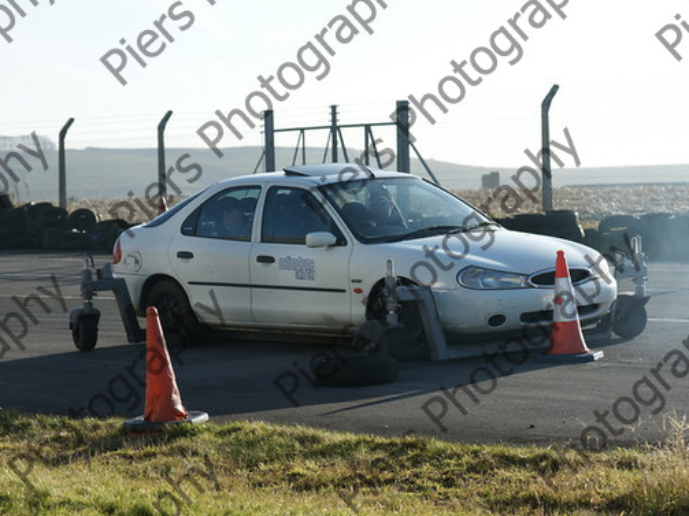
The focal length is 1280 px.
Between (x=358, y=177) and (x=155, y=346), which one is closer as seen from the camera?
(x=155, y=346)

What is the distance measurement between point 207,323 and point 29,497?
5.43m

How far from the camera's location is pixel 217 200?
1156cm

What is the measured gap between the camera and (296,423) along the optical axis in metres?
8.04

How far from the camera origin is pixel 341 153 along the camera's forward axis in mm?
22758

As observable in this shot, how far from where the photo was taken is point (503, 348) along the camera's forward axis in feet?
33.5

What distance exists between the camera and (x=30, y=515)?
5.80 m

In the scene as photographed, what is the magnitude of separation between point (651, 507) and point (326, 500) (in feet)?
4.90

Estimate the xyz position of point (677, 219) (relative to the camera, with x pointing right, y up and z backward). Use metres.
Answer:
(5.13, 0.59, -19.66)

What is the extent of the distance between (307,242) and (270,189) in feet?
3.10

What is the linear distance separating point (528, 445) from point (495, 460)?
57 cm

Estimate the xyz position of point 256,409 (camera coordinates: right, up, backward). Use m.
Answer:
(-0.59, -1.03, -8.62)

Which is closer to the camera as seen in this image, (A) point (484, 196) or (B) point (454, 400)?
(B) point (454, 400)

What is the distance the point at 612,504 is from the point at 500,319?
169 inches

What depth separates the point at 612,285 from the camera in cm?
1067

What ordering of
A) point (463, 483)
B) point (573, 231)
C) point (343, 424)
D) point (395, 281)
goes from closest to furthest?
point (463, 483) → point (343, 424) → point (395, 281) → point (573, 231)

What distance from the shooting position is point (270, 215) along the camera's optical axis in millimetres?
11068

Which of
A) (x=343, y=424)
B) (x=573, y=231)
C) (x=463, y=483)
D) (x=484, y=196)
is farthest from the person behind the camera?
(x=484, y=196)

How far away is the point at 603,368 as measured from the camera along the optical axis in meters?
9.56

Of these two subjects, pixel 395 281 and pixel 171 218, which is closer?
pixel 395 281

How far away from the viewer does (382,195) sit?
11.1 metres

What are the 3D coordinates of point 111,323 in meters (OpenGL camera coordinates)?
(-2.49, -0.70, -13.65)

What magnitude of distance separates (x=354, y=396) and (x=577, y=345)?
204 cm
